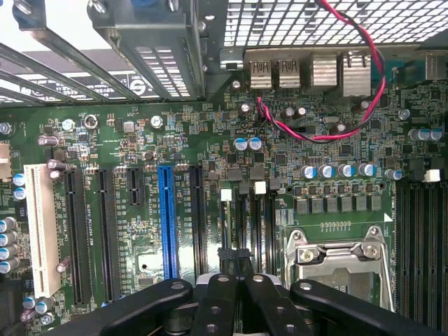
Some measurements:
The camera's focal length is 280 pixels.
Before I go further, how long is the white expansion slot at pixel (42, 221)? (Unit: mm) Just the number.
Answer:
85
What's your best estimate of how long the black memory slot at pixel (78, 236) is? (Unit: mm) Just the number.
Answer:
89
